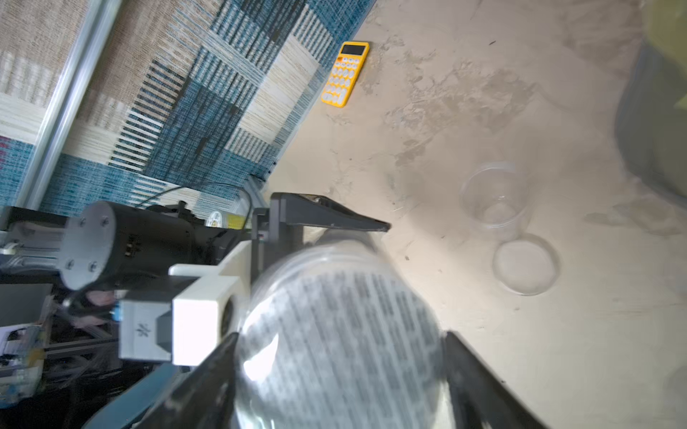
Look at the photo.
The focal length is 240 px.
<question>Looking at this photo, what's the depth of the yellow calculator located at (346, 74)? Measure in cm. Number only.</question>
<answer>56.3</answer>
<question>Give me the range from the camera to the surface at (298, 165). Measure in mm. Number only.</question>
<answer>623</answer>
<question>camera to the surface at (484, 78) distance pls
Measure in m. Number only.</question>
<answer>0.388</answer>
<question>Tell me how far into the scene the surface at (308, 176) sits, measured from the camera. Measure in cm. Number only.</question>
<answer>59.2</answer>
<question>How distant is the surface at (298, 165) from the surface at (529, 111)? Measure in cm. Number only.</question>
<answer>47.0</answer>
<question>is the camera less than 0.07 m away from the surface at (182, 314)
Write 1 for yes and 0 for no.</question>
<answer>0</answer>
